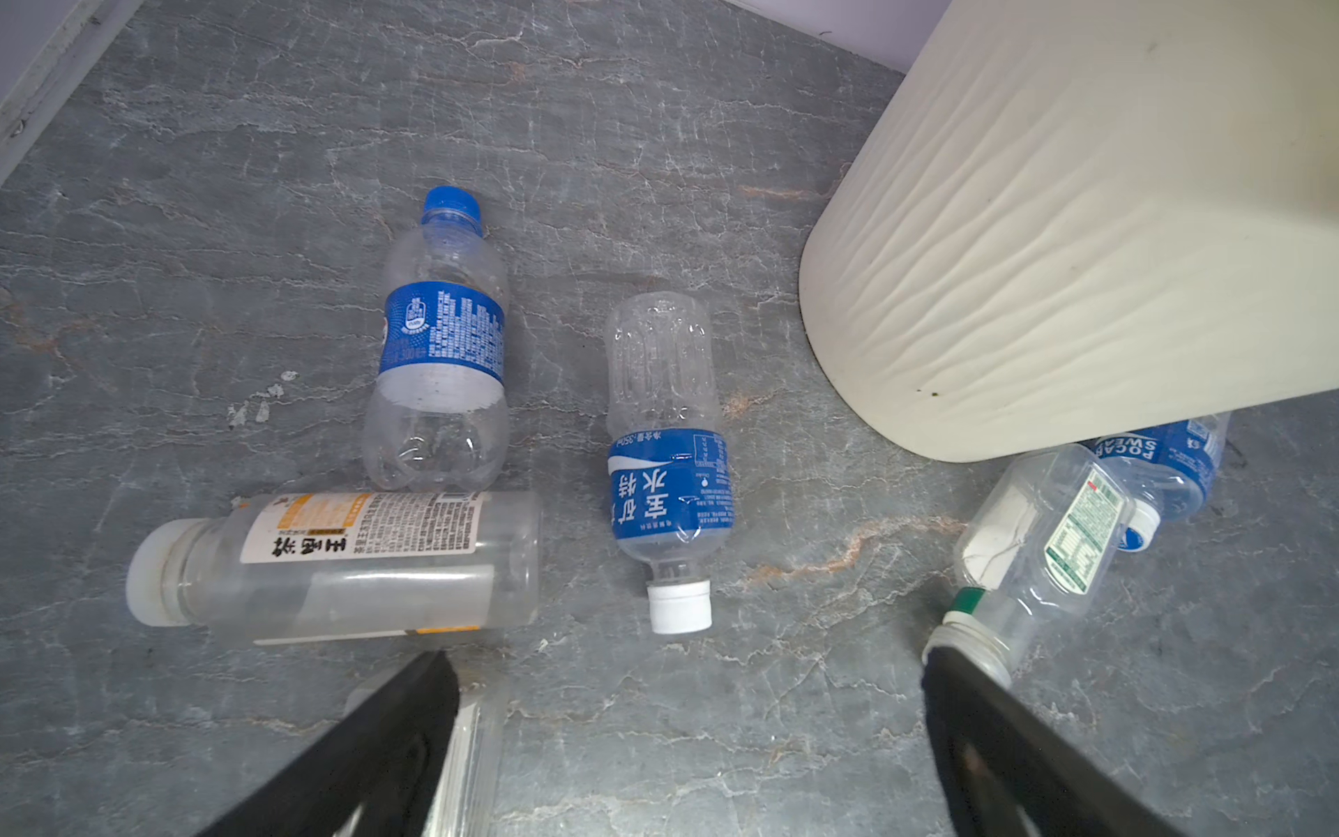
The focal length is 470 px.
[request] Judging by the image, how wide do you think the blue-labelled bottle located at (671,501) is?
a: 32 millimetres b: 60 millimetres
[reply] b: 60 millimetres
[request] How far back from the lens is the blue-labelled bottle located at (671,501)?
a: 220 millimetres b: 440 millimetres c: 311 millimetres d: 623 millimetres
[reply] a: 220 millimetres
